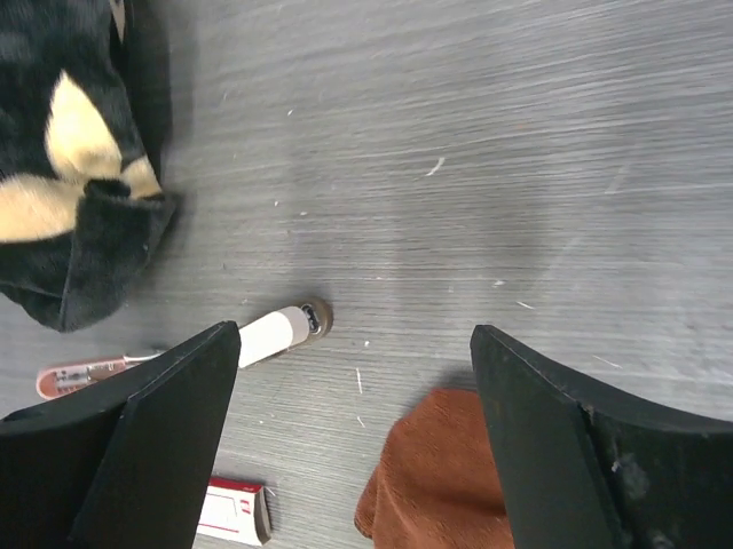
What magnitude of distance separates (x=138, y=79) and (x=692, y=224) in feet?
1.19

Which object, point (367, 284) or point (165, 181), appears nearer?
point (367, 284)

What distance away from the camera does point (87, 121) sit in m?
0.26

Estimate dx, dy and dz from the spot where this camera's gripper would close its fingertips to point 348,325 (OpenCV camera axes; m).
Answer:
(-0.005, 0.011, 0.131)

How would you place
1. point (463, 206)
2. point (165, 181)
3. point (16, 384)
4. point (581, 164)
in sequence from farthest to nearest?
point (16, 384) > point (165, 181) > point (463, 206) > point (581, 164)

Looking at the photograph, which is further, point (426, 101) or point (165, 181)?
point (165, 181)

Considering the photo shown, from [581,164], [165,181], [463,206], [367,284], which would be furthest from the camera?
[165,181]

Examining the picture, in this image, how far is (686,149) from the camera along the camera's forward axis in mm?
202

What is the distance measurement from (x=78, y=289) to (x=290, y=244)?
13.3cm

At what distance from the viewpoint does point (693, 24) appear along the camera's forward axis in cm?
19.7

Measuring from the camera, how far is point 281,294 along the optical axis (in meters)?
0.30

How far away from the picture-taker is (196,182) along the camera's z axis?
31.7 centimetres

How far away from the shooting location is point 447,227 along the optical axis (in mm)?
250

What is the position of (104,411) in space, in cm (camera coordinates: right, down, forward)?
(-4.4, 2.3, 7.6)

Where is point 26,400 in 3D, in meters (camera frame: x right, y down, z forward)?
(-0.320, 0.116, 0.427)

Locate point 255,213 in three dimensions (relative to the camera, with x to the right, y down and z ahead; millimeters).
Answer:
(-69, -44, 300)

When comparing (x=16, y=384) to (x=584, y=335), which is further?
(x=16, y=384)

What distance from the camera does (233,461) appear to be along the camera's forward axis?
32.9 centimetres

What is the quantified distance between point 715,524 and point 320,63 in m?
0.28

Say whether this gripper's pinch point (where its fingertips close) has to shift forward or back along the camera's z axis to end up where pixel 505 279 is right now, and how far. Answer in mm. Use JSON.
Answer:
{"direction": "forward", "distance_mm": 90}

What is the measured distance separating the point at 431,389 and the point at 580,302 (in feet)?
0.31

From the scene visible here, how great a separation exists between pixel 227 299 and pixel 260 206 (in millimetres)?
70

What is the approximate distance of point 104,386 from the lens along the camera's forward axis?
92mm

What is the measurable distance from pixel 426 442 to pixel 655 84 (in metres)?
0.20

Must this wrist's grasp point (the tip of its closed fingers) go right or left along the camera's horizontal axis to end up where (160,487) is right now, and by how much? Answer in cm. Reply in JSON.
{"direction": "left", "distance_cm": 4.0}

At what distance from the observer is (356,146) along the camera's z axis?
0.874ft

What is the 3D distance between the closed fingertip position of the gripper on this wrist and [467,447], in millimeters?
107
